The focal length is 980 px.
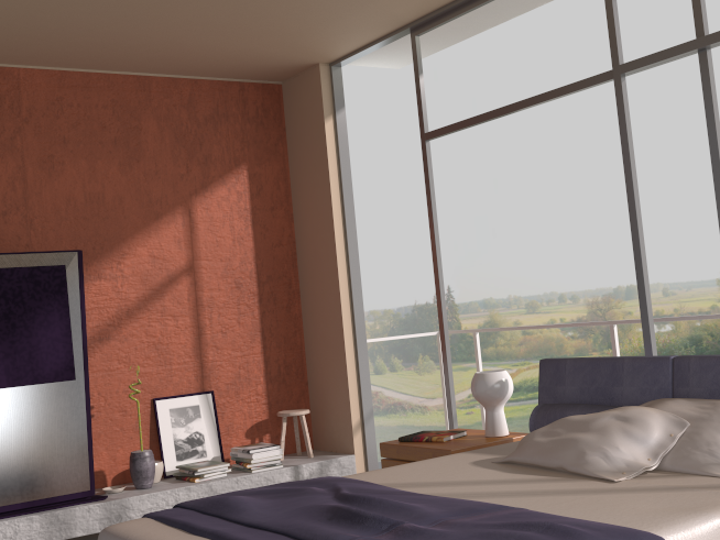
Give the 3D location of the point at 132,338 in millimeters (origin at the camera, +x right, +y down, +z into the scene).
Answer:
(-1586, 475, 6850)

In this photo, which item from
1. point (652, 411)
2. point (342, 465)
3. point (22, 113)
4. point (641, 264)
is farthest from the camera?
point (342, 465)

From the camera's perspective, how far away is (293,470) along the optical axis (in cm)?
679

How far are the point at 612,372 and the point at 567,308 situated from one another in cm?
1940

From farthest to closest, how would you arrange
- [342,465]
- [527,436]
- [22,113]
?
1. [342,465]
2. [22,113]
3. [527,436]

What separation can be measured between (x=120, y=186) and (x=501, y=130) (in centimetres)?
1803

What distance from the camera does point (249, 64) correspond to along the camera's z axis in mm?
7075

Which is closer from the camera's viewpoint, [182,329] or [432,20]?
[432,20]

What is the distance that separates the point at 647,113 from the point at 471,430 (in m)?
19.7

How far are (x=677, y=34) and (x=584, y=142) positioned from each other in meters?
3.47

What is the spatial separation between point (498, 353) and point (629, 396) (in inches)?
765

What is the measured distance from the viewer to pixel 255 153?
7.51 meters

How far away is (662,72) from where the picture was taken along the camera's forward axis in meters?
23.6

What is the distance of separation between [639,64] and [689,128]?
19840mm

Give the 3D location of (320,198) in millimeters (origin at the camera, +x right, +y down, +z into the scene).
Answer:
(-292, -536, 7291)

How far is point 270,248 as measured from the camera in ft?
24.6

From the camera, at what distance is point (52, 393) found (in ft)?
19.9

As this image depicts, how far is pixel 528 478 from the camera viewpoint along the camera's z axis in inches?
151

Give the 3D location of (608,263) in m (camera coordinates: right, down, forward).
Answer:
(6.00, -0.16, 23.53)

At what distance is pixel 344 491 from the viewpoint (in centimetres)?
370

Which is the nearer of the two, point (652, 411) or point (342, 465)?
point (652, 411)

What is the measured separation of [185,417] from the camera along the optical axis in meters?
6.97

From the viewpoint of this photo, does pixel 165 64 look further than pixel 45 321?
Yes
